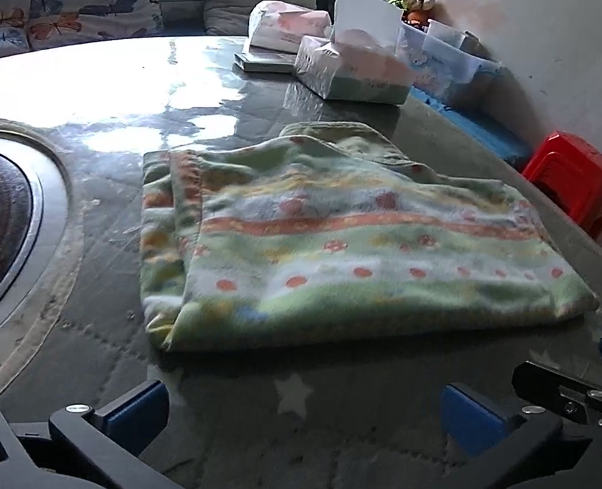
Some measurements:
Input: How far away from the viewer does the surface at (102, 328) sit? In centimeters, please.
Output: It's about 18.0 centimeters away.
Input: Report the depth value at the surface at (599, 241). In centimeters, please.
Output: Roughly 140.8 centimeters.
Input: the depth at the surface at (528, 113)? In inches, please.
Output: The camera is 62.0 inches from the surface at (528, 113).
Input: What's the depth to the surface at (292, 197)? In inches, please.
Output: It's about 10.2 inches away.
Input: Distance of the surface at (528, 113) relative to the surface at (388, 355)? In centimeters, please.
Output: I get 176.4 centimeters.
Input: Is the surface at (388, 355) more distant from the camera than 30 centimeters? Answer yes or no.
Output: No
